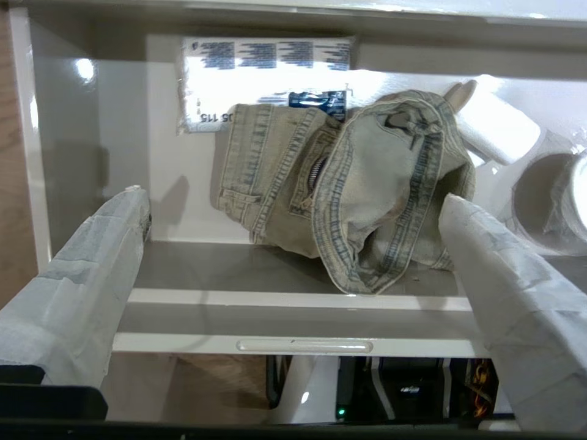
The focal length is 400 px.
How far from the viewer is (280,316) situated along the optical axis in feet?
1.285

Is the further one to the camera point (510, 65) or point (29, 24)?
point (510, 65)

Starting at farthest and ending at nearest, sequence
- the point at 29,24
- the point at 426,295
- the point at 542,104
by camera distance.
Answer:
the point at 542,104 > the point at 426,295 > the point at 29,24

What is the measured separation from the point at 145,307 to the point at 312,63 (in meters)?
0.324

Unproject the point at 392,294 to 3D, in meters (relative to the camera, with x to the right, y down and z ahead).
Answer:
(0.101, 0.078, 0.428)

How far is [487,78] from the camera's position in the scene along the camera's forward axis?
0.538 meters

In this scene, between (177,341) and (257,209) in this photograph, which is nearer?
(177,341)

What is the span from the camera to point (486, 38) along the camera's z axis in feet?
1.515

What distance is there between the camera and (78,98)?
1.381 ft

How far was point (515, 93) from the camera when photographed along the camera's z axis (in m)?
0.547

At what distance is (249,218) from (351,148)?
0.162 m

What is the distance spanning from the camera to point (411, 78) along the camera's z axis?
1.713 feet

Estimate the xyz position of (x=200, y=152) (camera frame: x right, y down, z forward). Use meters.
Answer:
(-0.118, -0.085, 0.503)

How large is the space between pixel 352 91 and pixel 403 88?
0.066 meters

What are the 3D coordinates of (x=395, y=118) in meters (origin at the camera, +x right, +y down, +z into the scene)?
(0.107, -0.108, 0.442)

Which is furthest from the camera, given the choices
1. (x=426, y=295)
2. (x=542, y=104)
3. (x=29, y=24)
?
(x=542, y=104)

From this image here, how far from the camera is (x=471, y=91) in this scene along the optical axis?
0.503 meters

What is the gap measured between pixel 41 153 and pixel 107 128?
142mm

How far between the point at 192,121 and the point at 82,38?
14.6 cm

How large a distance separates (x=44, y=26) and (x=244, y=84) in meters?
0.201

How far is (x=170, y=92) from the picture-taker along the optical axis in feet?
1.576

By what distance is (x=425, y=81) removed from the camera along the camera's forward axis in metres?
0.526

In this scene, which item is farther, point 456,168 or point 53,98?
point 456,168
